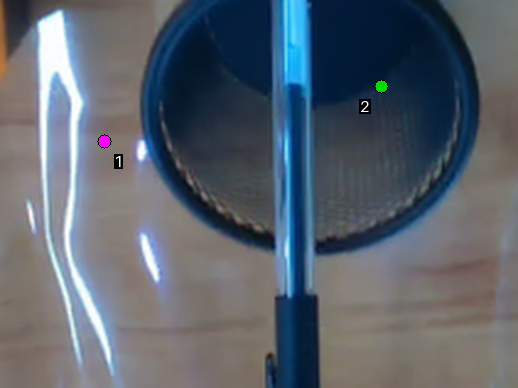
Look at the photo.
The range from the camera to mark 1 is 39.9 centimeters.
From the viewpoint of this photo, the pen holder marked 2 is 37.2 centimeters away.
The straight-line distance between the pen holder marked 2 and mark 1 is 10.2 centimeters.
